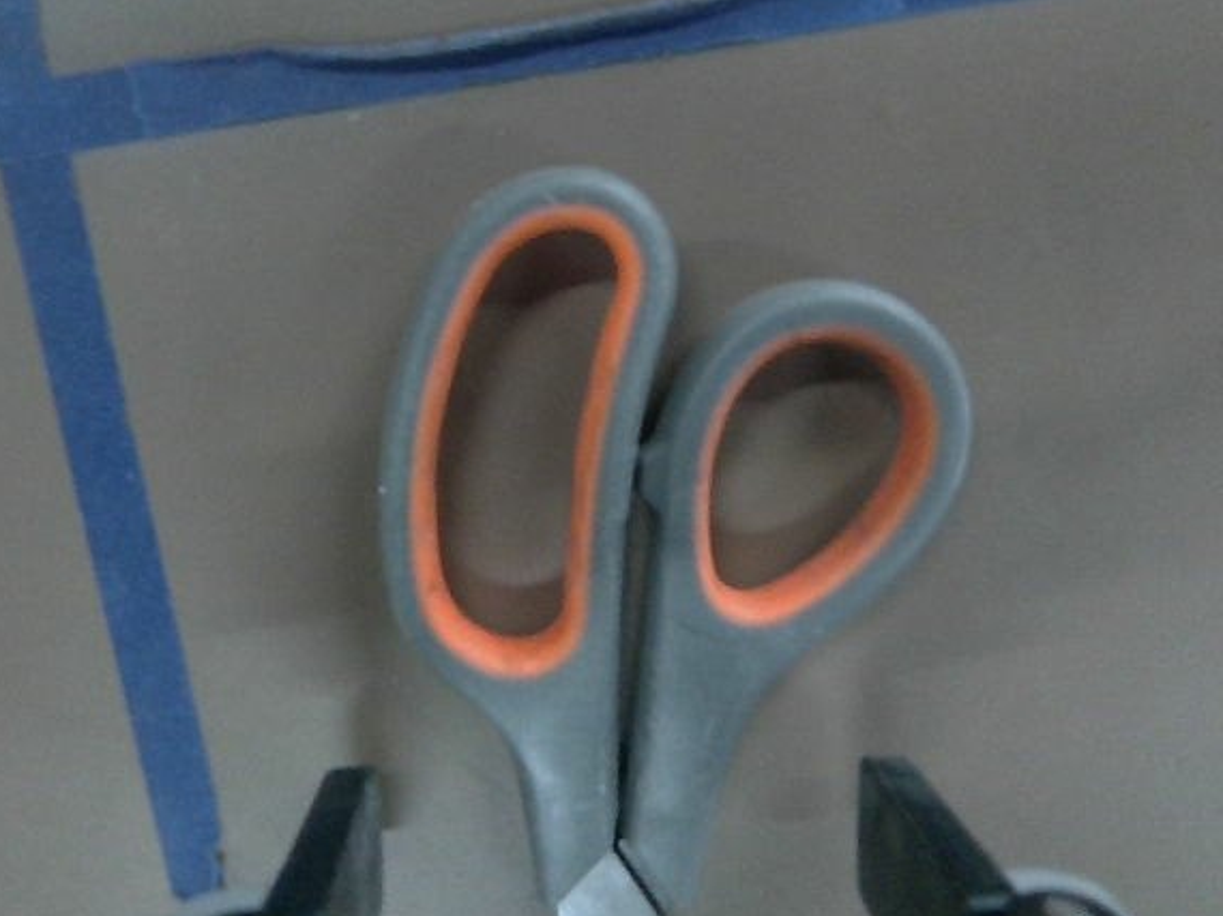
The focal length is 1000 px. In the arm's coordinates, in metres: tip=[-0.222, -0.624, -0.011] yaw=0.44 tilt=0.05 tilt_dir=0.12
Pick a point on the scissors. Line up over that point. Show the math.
Scissors: at (619, 846)
Going straight down, the gripper lands at: (615, 806)
Error right in the picture ≈ -0.001 m
Error up in the picture ≈ 0.000 m
Picture right, in the arm's axes = (cos(yaw), sin(yaw)) = (cos(0.44), sin(0.44)) = (0.905, 0.426)
Picture up, in the arm's axes = (-sin(yaw), cos(yaw)) = (-0.426, 0.905)
Move = error right · picture right + error up · picture up = -0.001 · (0.905, 0.426) + 0.000 · (-0.426, 0.905) = (-0.001, 0.000) m
New position = tip + move = (-0.222, -0.624) + (-0.001, 0.000) = (-0.223, -0.624) m
Length of the move = √((-0.001)² + 0.000²) = 0.001 m
Lined up to begin with (within 0.02 m)? 0.001 < 0.02, so yes
